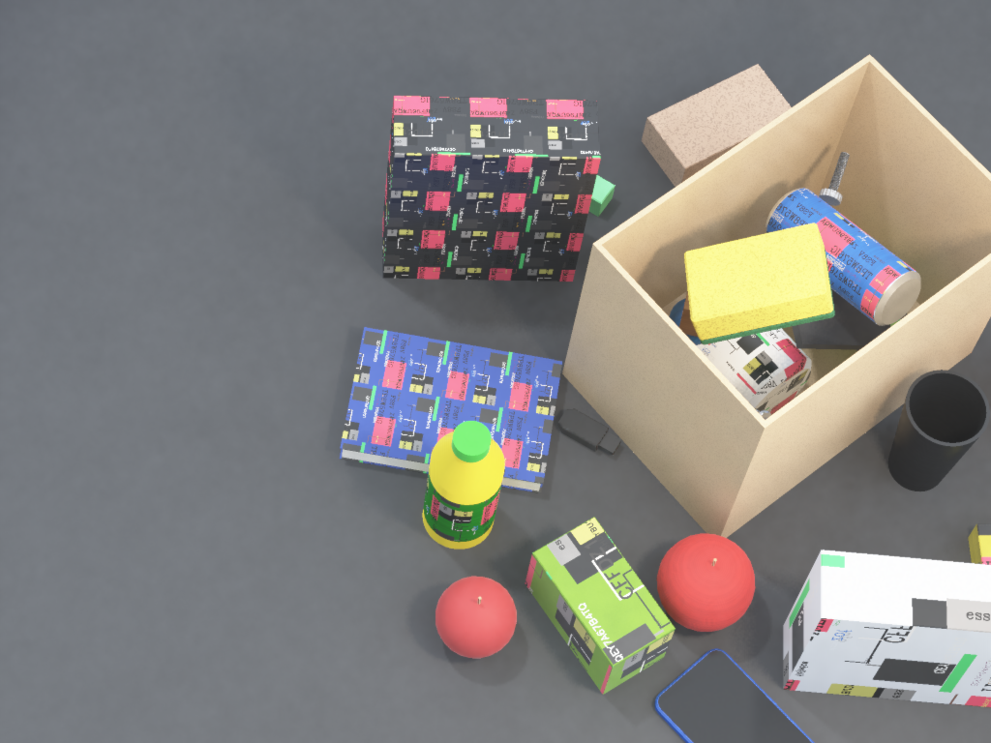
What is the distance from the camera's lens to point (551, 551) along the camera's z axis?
2.002m

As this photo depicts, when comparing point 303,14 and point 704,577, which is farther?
point 303,14

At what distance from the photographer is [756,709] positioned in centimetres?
201.6

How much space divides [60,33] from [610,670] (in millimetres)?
780

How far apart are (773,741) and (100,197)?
744mm

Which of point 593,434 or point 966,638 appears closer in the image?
point 966,638

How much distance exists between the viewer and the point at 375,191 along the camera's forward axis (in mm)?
2219

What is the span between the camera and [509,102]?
6.671ft

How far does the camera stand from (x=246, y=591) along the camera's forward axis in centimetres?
203.5

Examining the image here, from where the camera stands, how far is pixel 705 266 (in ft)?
6.541

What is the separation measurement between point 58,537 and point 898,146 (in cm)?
76.3

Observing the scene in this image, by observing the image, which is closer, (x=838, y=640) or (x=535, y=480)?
(x=838, y=640)

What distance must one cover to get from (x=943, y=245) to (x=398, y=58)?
20.62 inches

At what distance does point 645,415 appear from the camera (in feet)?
6.759

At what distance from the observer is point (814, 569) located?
6.381 feet

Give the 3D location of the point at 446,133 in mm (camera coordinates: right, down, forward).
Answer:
(-39, -190, 2014)

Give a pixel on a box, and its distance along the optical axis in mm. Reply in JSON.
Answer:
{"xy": [711, 123], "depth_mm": 2235}

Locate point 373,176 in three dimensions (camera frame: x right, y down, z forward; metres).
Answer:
(-0.108, -0.172, 2.226)

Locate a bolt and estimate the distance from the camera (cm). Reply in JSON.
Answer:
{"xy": [837, 177], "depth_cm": 210.2}
